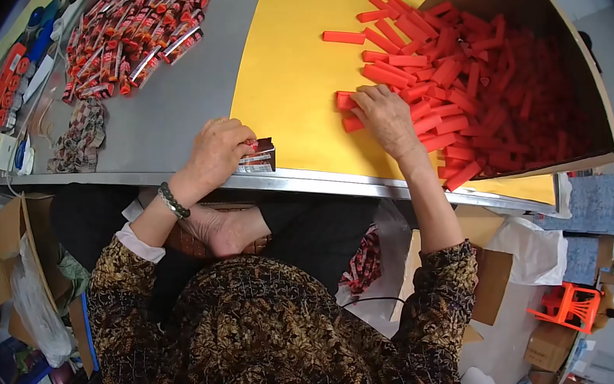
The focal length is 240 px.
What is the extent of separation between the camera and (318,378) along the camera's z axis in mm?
187

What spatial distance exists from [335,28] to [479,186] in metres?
0.459

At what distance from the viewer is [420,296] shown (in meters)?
0.272

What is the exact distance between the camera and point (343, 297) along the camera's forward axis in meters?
0.939

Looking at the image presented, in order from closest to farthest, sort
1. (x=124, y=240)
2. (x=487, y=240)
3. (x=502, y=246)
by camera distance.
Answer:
1. (x=124, y=240)
2. (x=502, y=246)
3. (x=487, y=240)

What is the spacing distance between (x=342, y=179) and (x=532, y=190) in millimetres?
613

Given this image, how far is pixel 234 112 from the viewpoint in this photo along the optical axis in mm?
362

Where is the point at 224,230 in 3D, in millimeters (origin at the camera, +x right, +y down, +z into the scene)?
(-166, 76, 454)

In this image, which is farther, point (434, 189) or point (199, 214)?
point (199, 214)

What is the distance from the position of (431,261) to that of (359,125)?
0.804ft

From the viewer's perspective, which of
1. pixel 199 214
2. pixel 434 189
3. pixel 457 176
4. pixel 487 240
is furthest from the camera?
pixel 487 240

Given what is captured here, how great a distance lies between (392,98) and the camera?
12.45 inches

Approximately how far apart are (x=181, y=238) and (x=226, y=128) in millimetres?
333

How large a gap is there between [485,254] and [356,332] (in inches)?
33.30

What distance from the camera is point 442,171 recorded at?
1.321 ft

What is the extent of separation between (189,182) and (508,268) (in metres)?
1.006

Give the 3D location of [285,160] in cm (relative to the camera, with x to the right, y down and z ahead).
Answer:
(-3.3, -5.0, 37.5)

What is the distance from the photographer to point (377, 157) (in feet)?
1.303

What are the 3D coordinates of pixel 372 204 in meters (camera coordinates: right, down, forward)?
(0.135, 0.025, 0.479)

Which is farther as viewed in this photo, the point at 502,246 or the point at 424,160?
the point at 502,246

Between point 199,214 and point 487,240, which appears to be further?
point 487,240

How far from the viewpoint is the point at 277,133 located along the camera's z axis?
14.77 inches

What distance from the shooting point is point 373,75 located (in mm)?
385
